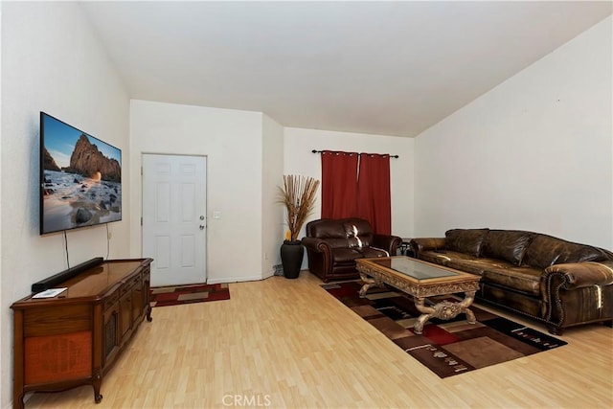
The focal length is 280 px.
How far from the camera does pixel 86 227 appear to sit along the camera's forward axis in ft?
7.71

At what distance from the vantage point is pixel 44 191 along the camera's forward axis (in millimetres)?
1805

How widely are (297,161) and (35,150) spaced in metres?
3.70

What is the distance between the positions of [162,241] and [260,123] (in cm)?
231

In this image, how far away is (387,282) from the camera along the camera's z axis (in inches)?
121

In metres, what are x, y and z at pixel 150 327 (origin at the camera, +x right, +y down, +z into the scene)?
(-1.55, 1.22, 2.80)

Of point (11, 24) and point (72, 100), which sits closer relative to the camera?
point (11, 24)

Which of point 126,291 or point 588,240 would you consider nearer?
point 126,291

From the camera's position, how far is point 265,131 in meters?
4.56

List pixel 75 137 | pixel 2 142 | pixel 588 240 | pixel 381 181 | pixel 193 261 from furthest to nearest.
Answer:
pixel 381 181, pixel 193 261, pixel 588 240, pixel 75 137, pixel 2 142

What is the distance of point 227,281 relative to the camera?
4.33 metres

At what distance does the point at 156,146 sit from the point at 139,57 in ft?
4.03

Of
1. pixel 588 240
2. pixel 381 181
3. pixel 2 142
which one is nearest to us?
pixel 2 142

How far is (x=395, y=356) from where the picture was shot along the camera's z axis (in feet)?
7.41

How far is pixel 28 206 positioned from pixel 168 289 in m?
2.50

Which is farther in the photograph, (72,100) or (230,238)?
(230,238)

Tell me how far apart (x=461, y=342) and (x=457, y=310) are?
1.28 ft

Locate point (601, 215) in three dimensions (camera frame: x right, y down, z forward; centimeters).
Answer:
(321, 11, 307)

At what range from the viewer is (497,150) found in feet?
13.9

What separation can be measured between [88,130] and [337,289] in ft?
11.2

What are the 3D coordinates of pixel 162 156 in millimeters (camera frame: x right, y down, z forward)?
(-2097, -697, 4109)

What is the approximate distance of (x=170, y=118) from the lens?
4.09m

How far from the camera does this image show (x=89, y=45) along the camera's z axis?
8.61ft
